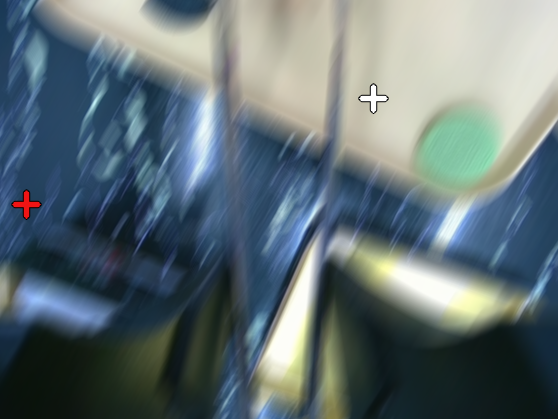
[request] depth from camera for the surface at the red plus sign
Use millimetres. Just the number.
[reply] 264
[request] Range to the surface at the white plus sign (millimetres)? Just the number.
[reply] 203
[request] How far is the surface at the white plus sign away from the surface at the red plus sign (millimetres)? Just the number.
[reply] 268
